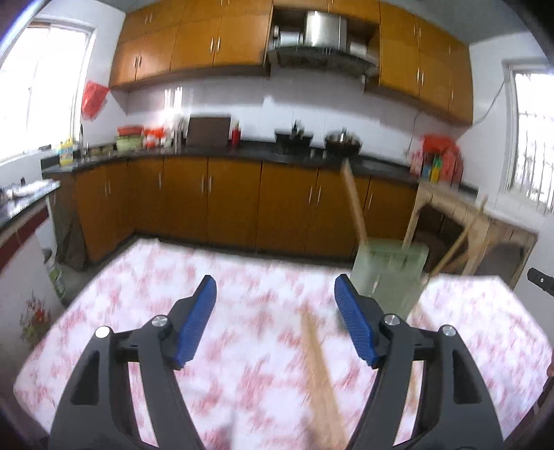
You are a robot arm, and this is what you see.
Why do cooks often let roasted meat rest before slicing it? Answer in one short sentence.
Resting helps the meat keep more of its juices when it is cut.
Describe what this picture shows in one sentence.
A black gripper reaches over a patterned white cloth with wooden sticks and a pale green container on it, in a kitchen with brown cabinets and a dark countertop.
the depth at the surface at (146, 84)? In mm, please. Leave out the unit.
1500
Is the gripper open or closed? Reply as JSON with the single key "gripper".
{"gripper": "open"}
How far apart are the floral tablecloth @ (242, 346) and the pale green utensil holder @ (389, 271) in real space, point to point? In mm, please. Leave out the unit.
231
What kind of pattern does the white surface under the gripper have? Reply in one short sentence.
It has a repeating print of small pink flower-like motifs on white.
